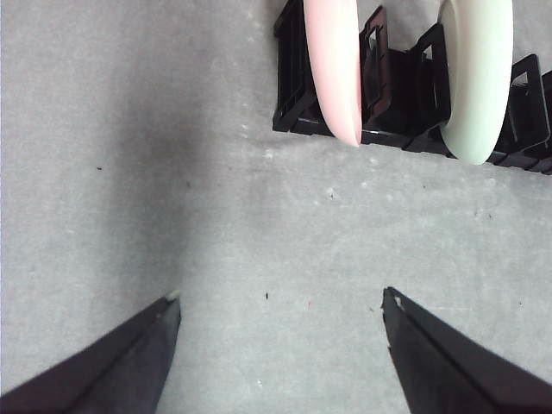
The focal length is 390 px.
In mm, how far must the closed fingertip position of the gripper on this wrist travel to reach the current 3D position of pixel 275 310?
245

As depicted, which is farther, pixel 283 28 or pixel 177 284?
pixel 283 28

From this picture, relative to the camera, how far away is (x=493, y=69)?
11.89 inches

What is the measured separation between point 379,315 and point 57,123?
34.3 centimetres

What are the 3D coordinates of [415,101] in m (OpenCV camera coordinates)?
(0.149, -0.119, 0.442)

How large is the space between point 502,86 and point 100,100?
330 mm

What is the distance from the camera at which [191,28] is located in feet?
1.26

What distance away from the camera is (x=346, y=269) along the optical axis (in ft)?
1.29

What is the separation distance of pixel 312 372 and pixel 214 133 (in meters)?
0.24

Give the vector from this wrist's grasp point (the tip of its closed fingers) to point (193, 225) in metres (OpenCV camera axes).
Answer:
(-0.080, -0.013, 0.225)

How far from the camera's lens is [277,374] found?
348mm

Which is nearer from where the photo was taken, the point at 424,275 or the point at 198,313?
the point at 198,313

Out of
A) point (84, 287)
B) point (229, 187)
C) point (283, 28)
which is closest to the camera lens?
point (84, 287)

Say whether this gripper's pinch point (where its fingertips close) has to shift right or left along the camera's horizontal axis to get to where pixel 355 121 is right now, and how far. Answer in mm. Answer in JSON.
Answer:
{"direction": "right", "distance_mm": 58}

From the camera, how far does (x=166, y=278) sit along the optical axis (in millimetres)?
331

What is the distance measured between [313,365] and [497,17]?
1.061 ft

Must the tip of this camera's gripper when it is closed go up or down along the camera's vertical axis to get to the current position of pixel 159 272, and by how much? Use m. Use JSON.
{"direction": "down", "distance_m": 0.025}

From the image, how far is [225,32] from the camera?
0.40 metres

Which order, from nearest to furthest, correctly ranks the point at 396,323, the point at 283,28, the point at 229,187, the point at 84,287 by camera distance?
1. the point at 396,323
2. the point at 84,287
3. the point at 229,187
4. the point at 283,28

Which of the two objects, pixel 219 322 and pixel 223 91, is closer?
pixel 219 322

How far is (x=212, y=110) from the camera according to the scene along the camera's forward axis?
376 millimetres

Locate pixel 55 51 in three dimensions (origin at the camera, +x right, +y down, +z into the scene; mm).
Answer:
(-193, -133, 334)

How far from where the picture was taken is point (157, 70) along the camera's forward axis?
0.36 metres

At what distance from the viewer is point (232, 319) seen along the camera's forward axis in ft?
1.13

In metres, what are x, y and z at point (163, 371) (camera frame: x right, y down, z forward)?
(-0.033, 0.046, 0.109)

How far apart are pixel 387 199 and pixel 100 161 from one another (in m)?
0.29

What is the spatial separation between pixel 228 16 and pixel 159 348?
0.38 meters
